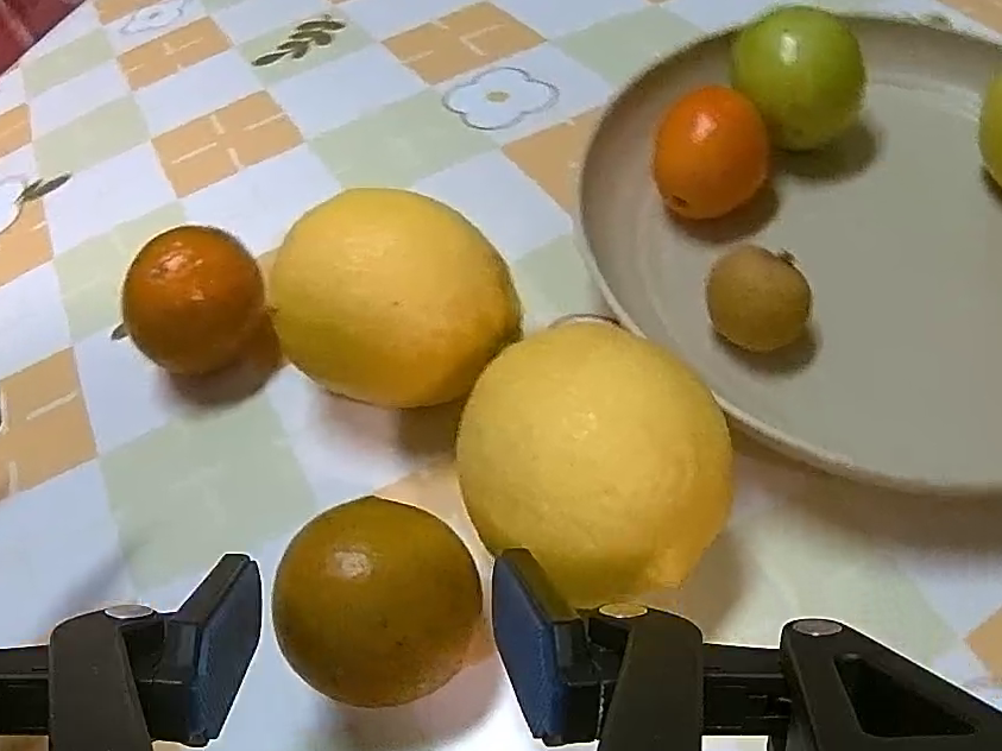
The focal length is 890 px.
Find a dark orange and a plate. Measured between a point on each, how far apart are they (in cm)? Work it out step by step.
Dark orange: at (377, 601), depth ≈ 13.3 cm
Plate: at (918, 355), depth ≈ 20.4 cm
Offset in the image plane ≈ 14.8 cm
Depth offset = 20.4 - 13.3 = 7.1 cm
Straight-line distance = √(offset in the image plane² + depth offset²) = √(14.8² + 7.1²) = 16.4 cm
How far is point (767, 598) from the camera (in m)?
0.180
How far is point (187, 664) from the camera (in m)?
0.099
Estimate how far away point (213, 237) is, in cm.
25.5
